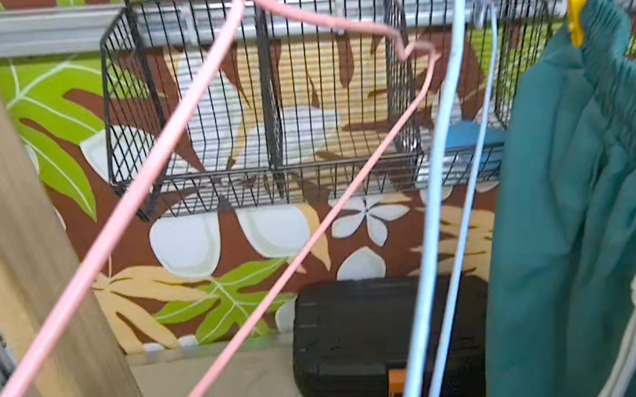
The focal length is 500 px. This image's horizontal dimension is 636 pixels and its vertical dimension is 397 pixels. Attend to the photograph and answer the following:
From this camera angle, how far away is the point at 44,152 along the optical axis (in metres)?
0.53

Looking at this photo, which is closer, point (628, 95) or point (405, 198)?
point (628, 95)

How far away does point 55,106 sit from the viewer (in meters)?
0.51

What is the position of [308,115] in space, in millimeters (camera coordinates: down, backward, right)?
(-79, -524, -8)

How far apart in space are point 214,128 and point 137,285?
0.750 feet

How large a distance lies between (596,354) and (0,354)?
684 mm

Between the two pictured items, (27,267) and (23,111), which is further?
(23,111)

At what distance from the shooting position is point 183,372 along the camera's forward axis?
644 mm

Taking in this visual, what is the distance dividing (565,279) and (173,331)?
0.52 m

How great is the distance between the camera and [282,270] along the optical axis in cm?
63.6

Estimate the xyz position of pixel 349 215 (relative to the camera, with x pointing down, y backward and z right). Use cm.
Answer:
(2.0, -59.9, 4.0)

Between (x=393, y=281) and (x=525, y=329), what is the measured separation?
28.6 centimetres

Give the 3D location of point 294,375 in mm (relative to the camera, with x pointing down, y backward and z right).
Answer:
(185, -555, -24)

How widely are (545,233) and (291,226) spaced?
0.33m

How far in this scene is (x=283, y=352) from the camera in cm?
64.0

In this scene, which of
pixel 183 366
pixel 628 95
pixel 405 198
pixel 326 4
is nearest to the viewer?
pixel 628 95

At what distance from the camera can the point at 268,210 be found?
1.930ft

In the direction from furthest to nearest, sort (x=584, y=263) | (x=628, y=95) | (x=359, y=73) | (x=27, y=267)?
(x=359, y=73) → (x=584, y=263) → (x=628, y=95) → (x=27, y=267)

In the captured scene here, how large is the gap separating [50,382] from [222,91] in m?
0.33

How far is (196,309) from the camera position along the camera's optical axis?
2.167 ft

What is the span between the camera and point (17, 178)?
21.3 cm

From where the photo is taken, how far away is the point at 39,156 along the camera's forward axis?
0.53 metres

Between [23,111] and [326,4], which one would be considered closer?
[326,4]
